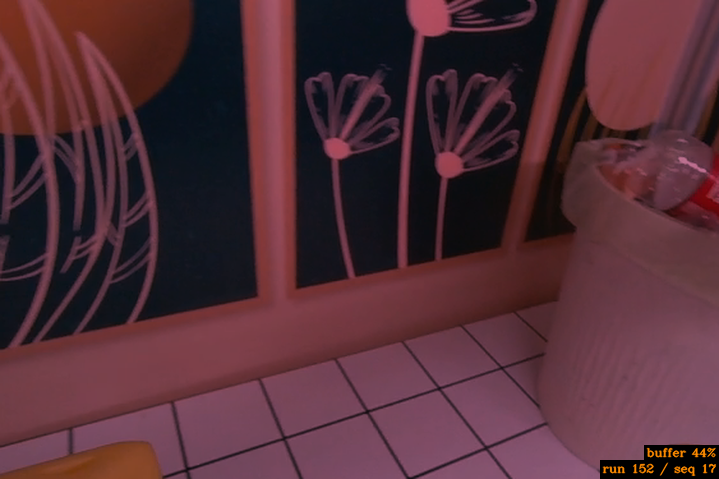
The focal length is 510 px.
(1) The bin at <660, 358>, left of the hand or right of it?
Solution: Right.
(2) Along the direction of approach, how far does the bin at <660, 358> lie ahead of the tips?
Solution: 0.293 metres.
